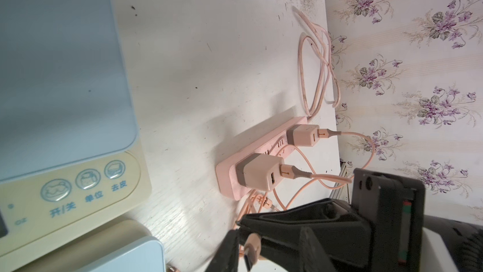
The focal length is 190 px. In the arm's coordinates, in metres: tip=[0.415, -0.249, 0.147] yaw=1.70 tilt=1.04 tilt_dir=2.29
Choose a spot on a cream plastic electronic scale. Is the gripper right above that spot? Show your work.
Cream plastic electronic scale: pixel (66, 93)
Going straight down, the gripper lands at: (145, 192)
Gap right in the image ≈ -0.056 m
Gap up in the image ≈ 0.071 m
Image right, in the arm's axes = (cos(yaw), sin(yaw)) = (cos(1.70), sin(1.70)) = (-0.129, 0.992)
Image up, in the arm's axes = (-sin(yaw), cos(yaw)) = (-0.992, -0.129)
Move = gap right × image right + gap up × image up = -0.056 × (-0.129, 0.992) + 0.071 × (-0.992, -0.129) = (-0.063, -0.065) m
Target = tip + move = (0.415, -0.249) + (-0.063, -0.065) = (0.352, -0.314) m
Length of the move = √((-0.063)² + (-0.065)²) = 0.091 m
Lined up (within 0.02 m)? 0.091 ≥ 0.02, so no
